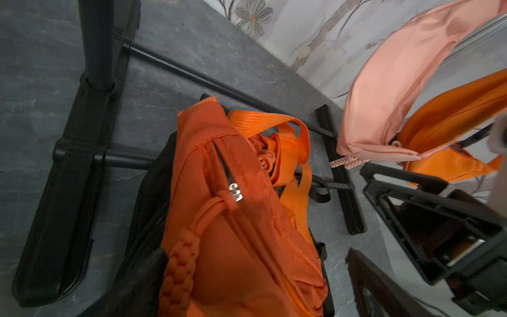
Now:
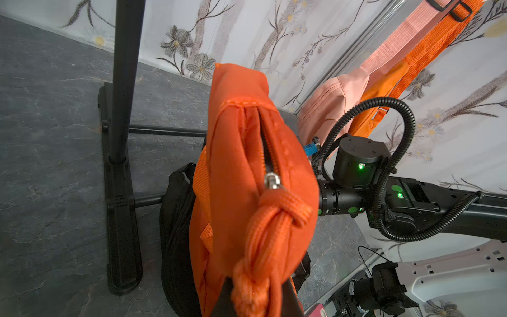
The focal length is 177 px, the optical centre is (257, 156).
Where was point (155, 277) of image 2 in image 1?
[106, 282]
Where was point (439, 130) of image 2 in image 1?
out of view
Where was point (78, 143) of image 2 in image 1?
[58, 47]
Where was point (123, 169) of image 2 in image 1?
[105, 101]
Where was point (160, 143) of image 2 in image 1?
[177, 88]
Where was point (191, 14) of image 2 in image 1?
out of view
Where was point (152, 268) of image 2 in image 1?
[107, 266]
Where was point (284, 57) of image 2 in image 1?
[360, 32]
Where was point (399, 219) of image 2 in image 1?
moved
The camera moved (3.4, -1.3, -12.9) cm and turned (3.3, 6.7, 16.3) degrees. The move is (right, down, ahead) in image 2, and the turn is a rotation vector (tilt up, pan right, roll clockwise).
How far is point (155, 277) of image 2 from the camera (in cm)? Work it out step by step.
Same point in image 1: (106, 282)
Lens distortion: small, but non-square pixels can throw off triangulation
Depth ≈ 27.8 cm
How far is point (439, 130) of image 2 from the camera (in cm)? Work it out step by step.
Same point in image 1: out of view, so can't triangulate
Depth ≈ 60.3 cm
